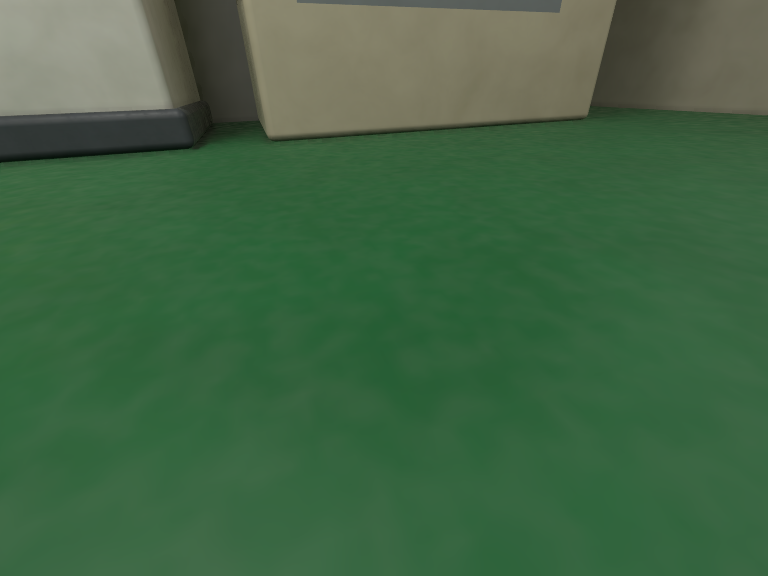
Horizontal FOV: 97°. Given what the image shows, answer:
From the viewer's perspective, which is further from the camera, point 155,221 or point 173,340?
point 155,221

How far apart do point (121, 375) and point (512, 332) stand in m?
0.43

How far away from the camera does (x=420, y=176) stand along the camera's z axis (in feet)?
3.59

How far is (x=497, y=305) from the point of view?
45.6 cm

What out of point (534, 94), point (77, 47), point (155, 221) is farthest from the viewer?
point (534, 94)

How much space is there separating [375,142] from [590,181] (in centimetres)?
108.8

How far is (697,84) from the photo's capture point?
2.75m

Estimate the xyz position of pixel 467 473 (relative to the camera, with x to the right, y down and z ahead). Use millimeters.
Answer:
(64, 142, 262)

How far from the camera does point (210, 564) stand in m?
0.22

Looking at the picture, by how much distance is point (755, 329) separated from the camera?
401 millimetres

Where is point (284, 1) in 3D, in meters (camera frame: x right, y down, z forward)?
(-0.456, -1.314, 1.568)

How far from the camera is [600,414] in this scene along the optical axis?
30.5 cm

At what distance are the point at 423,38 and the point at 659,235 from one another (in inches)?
68.58

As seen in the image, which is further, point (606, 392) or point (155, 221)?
point (155, 221)

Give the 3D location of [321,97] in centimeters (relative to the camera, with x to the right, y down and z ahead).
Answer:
(-32.9, -100.4, 180.2)

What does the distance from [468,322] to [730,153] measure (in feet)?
5.18

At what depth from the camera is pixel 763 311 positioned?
43.0cm

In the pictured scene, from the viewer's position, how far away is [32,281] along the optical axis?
54.7 centimetres

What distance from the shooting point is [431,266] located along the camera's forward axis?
558mm

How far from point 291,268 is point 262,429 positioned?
310 millimetres

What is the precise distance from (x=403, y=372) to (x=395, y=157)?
47.25 inches

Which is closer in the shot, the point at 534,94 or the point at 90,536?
the point at 90,536

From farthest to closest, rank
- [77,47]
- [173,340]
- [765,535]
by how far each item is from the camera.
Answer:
[77,47] > [173,340] > [765,535]
